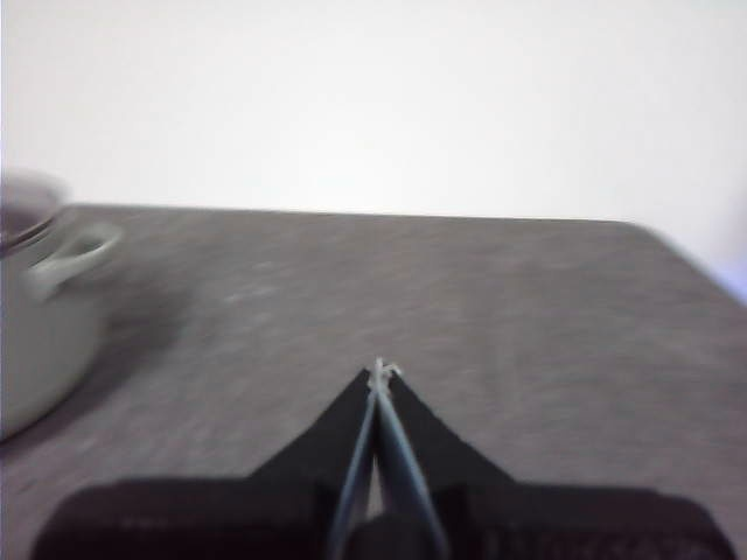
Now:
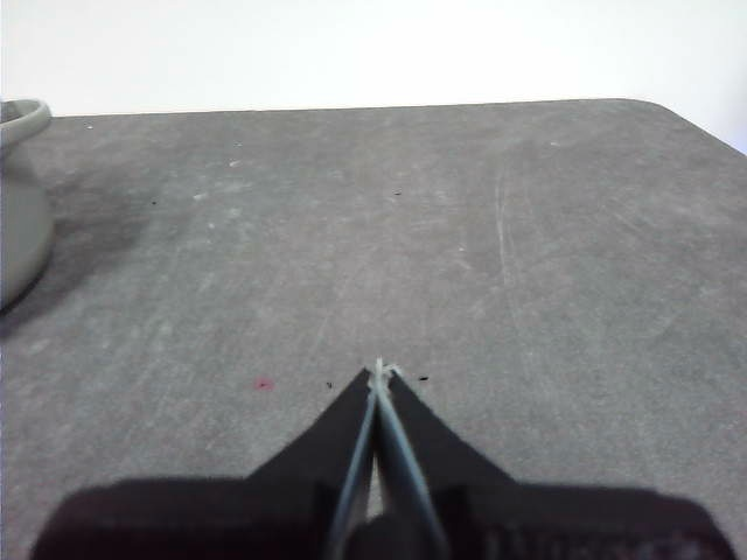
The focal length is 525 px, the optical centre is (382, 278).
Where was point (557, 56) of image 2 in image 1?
[560, 182]
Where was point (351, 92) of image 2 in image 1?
[372, 200]
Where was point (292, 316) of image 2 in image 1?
hidden
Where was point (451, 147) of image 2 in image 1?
[461, 262]
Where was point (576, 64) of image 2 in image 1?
[577, 190]
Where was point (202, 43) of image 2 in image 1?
[242, 152]
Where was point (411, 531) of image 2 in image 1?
on the gripper
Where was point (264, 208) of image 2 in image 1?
[289, 315]
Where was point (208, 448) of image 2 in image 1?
out of view
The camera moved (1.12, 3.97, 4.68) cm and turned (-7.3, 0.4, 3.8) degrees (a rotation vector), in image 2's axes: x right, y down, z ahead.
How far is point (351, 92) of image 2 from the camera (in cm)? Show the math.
In image 1: (372, 200)
Lens distortion: small
Without the rotation = (372, 200) rotated by (7.3, -0.4, -3.8) degrees = (360, 131)
Shift in y = 131 - 92 = 39 px
Pixels from centre = 131 - 278 = -147 px
Depth = (focal length * move down - pixels from centre * move ahead) / shift = (525 * 3.97 - (-147) * 4.68) / 39 = (2084.25 - (-687.96)) / 39 = 2772.21 / 39 = 71.1 cm
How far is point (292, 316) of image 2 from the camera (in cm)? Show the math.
In image 1: hidden, so can't triangulate
Estimated depth ≈ 34.3 cm
